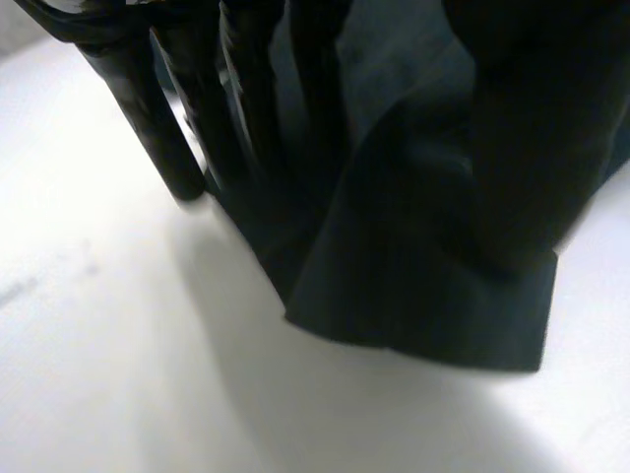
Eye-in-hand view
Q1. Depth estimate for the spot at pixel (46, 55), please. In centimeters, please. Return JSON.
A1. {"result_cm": 53.3}

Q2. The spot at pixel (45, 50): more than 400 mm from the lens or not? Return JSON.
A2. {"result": true}

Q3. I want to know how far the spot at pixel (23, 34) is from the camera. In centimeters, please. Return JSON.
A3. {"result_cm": 57.9}

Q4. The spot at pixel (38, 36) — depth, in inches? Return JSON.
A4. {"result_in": 23.1}

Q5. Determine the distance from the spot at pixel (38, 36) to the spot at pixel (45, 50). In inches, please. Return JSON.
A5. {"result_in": 2.7}

